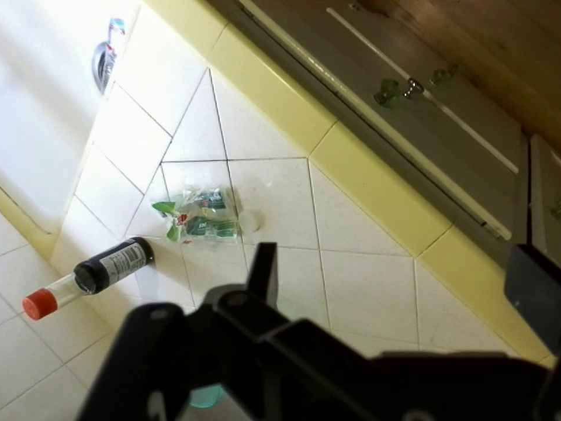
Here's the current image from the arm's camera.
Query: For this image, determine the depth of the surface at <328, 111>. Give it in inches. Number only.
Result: 17.3
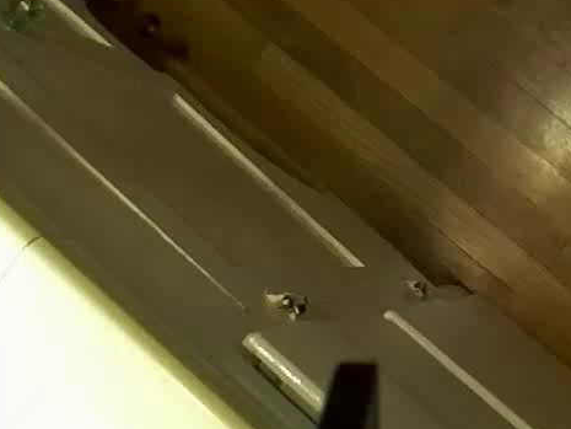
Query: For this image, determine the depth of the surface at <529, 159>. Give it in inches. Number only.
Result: 50.5
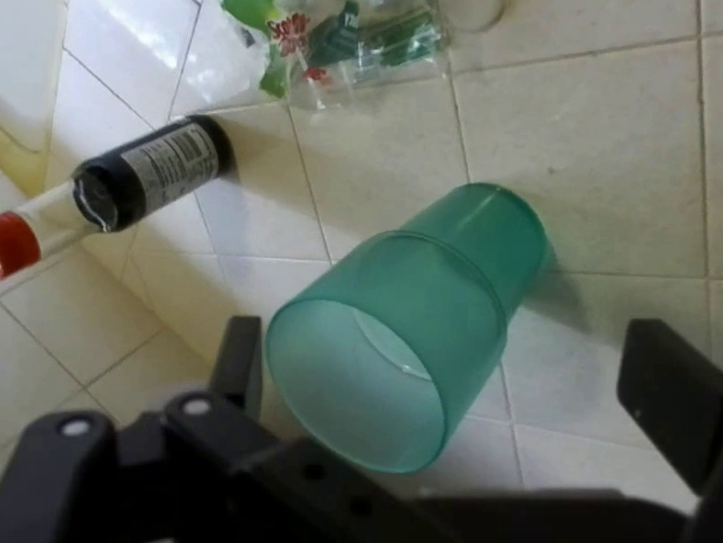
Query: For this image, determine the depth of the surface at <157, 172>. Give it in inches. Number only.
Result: 15.5
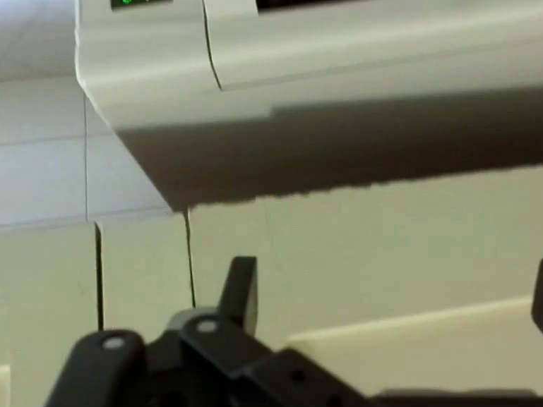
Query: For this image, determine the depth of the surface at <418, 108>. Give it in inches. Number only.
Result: 14.9
